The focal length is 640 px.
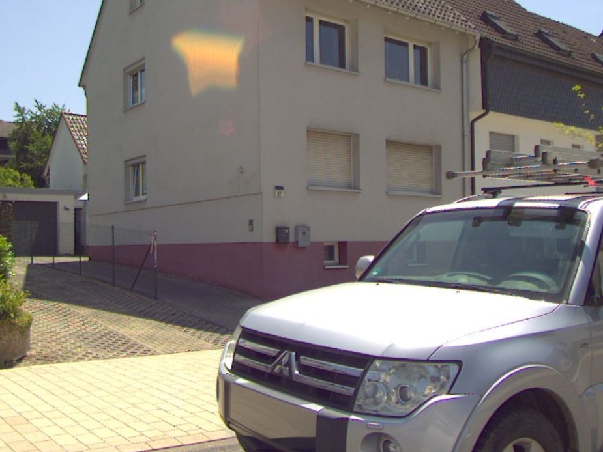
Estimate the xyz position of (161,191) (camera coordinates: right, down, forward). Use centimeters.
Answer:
(-379, -91, 1700)

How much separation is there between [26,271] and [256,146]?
6297 mm

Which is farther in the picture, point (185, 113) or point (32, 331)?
point (185, 113)

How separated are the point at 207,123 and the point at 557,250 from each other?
426 inches

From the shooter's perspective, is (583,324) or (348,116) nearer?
(583,324)

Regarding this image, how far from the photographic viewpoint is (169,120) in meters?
16.6

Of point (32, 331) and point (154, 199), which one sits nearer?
point (32, 331)

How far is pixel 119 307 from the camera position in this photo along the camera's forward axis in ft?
35.8

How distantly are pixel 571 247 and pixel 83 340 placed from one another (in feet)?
19.3

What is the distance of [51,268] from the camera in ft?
51.5

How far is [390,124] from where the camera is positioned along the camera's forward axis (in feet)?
54.8

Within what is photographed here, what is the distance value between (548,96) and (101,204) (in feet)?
46.9

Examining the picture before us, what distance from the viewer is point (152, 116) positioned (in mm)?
17415

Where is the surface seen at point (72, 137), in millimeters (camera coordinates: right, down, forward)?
(-10551, -3950, 28344)

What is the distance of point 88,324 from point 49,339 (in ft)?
4.20

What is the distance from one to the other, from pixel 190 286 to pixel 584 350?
11116 mm

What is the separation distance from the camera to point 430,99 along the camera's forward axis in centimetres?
1784

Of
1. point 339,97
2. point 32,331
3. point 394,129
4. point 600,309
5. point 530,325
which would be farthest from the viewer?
point 394,129

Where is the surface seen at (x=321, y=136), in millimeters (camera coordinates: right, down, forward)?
(422, -2038, 15455)

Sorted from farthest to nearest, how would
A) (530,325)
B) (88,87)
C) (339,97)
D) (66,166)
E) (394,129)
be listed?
(66,166) → (88,87) → (394,129) → (339,97) → (530,325)

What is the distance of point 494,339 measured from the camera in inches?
130

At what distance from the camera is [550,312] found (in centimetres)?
360

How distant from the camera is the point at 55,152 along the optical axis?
3009 cm
